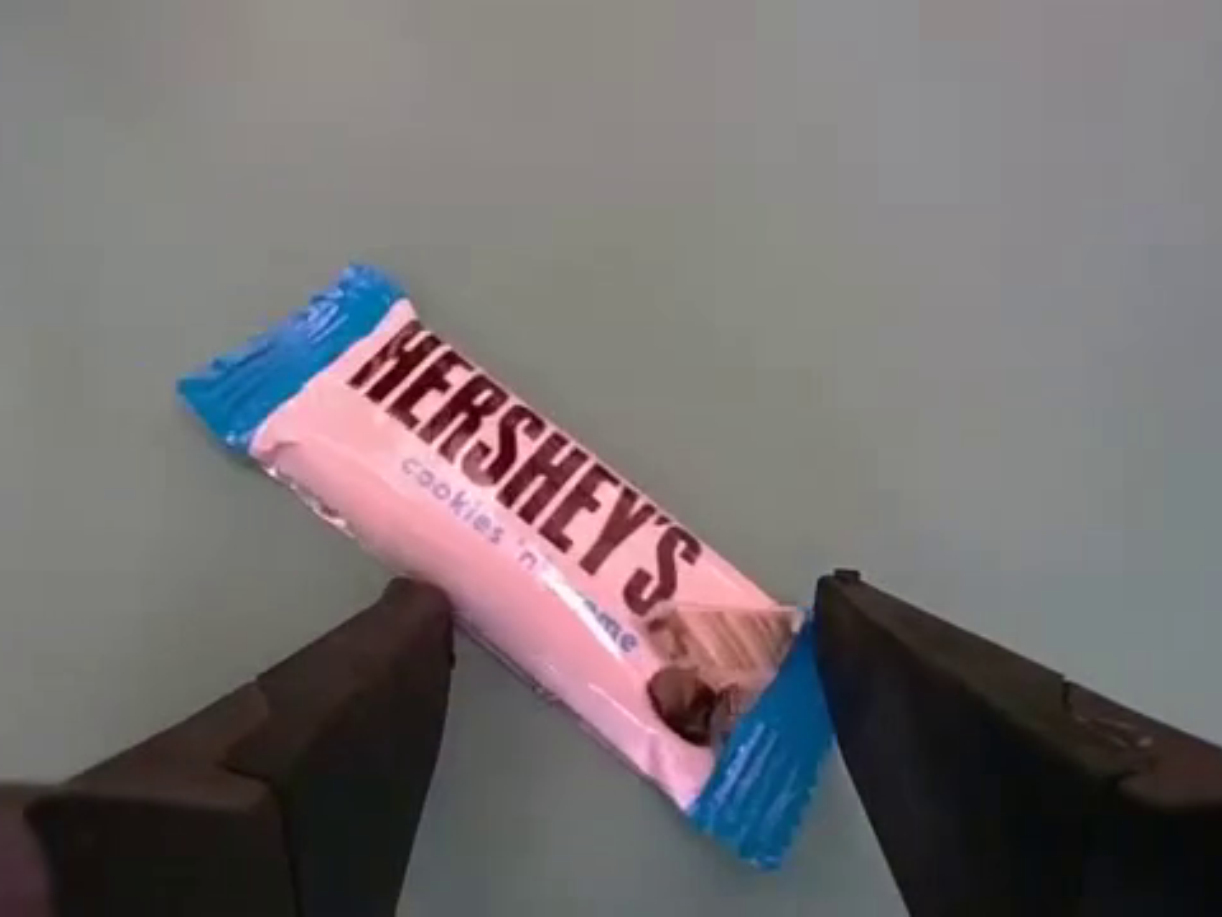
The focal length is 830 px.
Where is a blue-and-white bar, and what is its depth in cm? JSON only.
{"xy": [530, 551], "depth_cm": 10.8}
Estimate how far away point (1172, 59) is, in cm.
15.8
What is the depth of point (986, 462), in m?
0.13
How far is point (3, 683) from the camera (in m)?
0.10
